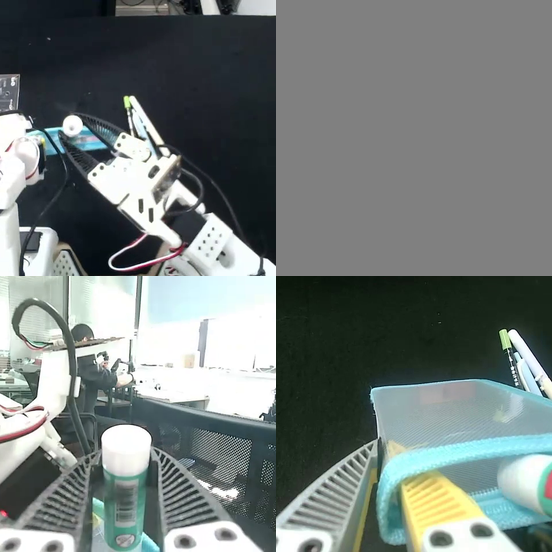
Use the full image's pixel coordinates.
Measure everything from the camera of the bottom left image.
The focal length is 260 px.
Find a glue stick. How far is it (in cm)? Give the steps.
Location: (124, 494)
Opposite edges: (104, 486), (145, 489)
Size in the image = √((145 − 104)² + (489 − 486)²) = 41 px
Physical size ≈ 1.9 cm
Depth = focal length × physical size ÷ size in the image = 260 × 1.9 ÷ 41 = 12.0 cm
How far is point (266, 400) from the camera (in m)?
1.807
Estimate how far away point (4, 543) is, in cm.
6.9
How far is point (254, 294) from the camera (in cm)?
186.3
